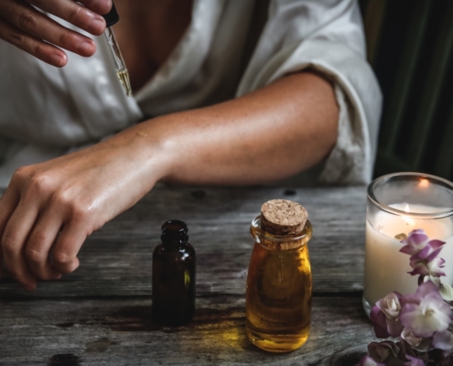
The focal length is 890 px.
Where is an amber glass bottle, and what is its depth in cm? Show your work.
Location: (279, 289)
Endpoints: (277, 351), (280, 235)
Apparent span = sqrt((280 - 277)**2 + (351 - 235)**2) = 116 px
True span ~ 8.4 cm
Distance from the camera = focal length * true span / apparent span = 890 * 8.4 / 116 = 64.4 cm
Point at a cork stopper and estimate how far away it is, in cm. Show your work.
Location: (283, 217)
Endpoints: (261, 215), (306, 220)
Apparent span = sqrt((306 - 261)**2 + (220 - 215)**2) = 45 px
True span ~ 3.2 cm
Distance from the camera = focal length * true span / apparent span = 890 * 3.2 / 45 = 63.3 cm
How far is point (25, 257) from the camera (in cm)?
69.0
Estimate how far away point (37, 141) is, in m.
0.949
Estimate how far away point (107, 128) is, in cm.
94.7
